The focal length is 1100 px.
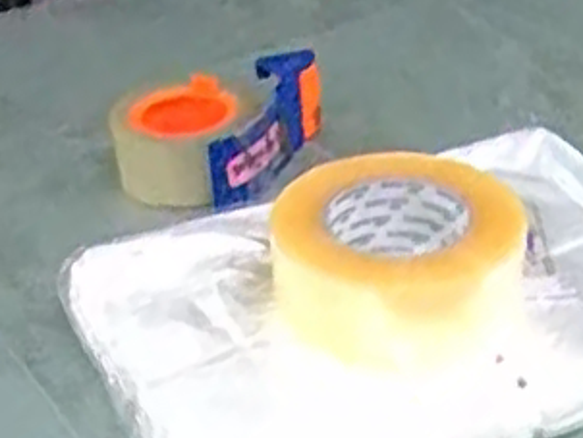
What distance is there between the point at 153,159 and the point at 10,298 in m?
0.15

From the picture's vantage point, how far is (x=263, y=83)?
802 millimetres

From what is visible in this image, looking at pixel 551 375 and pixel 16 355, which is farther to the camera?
pixel 16 355

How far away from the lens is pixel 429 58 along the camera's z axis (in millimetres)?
966

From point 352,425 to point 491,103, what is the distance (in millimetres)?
404

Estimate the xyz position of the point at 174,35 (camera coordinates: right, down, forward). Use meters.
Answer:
(-0.108, -0.170, 1.023)

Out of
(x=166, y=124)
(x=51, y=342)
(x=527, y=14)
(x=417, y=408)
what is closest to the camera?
(x=417, y=408)

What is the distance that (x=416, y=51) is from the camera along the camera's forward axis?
981 mm

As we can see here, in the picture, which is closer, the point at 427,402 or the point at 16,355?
the point at 427,402

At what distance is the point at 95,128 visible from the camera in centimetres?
89.5

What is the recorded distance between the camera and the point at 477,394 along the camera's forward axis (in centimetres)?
54.4

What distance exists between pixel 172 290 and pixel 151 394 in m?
0.07

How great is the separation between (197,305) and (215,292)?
1.3 centimetres

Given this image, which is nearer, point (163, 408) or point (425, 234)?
point (163, 408)

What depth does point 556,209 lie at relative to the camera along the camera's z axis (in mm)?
681

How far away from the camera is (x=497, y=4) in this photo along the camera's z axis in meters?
1.07

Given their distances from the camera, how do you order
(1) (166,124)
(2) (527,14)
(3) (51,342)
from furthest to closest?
1. (2) (527,14)
2. (1) (166,124)
3. (3) (51,342)

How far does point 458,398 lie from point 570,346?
7.1 cm

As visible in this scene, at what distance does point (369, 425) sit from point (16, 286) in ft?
0.86

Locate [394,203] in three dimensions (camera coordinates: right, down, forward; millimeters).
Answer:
(59, -9, 633)

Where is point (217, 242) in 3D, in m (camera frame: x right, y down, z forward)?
(-0.044, 0.014, 0.643)

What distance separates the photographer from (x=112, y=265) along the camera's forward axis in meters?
0.62

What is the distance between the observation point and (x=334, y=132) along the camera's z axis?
0.86 m
